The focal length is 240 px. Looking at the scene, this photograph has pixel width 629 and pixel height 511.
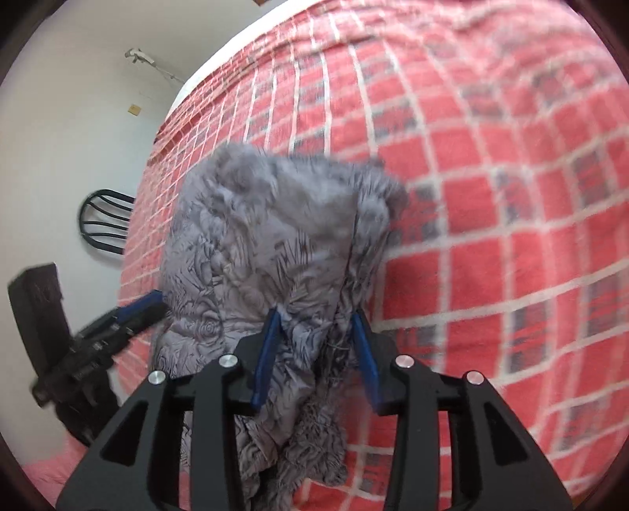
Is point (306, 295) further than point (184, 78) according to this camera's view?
No

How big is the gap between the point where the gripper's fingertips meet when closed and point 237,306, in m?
0.048

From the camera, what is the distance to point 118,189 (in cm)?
103.3

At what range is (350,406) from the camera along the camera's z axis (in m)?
0.164

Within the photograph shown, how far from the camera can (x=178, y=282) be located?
16.4 cm

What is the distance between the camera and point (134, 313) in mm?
157

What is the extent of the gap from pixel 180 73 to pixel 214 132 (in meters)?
1.638

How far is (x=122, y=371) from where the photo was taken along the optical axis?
49.4 cm

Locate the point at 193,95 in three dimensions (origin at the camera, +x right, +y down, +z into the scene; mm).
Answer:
(-417, -559, 614)

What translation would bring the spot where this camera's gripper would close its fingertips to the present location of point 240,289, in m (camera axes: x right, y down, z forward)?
(-0.044, -0.019, 0.006)

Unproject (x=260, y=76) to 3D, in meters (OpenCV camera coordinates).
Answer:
(-0.108, -0.361, 0.373)

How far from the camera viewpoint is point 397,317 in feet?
0.539

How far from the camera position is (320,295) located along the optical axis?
0.397 feet

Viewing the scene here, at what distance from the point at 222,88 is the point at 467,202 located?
597 millimetres

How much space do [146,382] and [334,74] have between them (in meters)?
0.366

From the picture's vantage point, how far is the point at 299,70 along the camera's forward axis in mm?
307

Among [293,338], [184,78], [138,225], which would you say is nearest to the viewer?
[293,338]

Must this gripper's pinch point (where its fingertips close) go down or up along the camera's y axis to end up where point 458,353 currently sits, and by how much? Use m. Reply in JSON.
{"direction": "down", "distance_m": 0.028}

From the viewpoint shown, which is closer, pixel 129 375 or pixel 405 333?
pixel 405 333

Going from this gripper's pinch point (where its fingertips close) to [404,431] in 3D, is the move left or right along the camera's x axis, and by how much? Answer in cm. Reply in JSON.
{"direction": "right", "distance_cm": 2.2}

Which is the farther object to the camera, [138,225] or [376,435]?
[138,225]

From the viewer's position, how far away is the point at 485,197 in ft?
0.469

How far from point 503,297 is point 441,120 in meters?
0.159

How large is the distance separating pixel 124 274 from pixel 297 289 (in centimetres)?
76.0

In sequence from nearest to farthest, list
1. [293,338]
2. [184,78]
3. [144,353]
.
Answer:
[293,338] < [144,353] < [184,78]

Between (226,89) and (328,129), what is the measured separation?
39.4cm

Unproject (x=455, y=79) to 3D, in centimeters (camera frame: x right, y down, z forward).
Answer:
(14.9, -18.9, 17.0)
